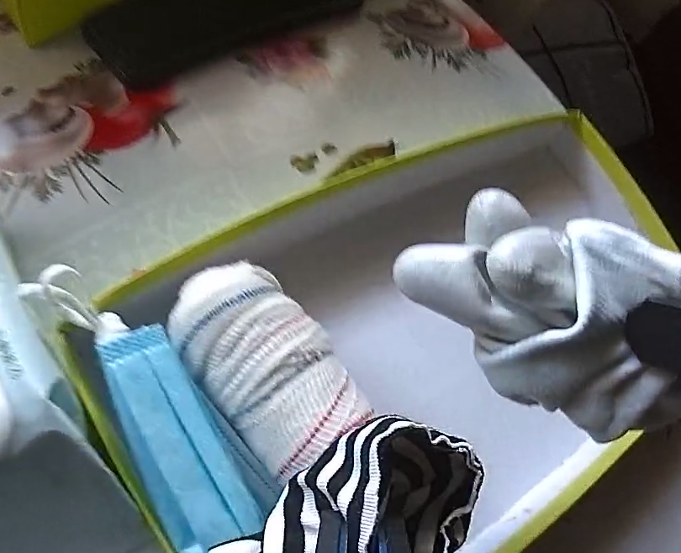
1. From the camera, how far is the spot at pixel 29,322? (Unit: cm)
13.6 centimeters, roughly.
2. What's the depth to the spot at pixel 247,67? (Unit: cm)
26.9 centimeters, roughly.
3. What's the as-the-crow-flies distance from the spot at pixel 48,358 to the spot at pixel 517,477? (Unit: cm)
Roughly 19.0 centimeters in a straight line.
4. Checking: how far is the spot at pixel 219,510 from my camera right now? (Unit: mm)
The spot at pixel 219,510 sits about 139 millimeters away.
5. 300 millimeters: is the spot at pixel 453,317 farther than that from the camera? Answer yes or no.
no
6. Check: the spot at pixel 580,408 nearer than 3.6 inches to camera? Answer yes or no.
no
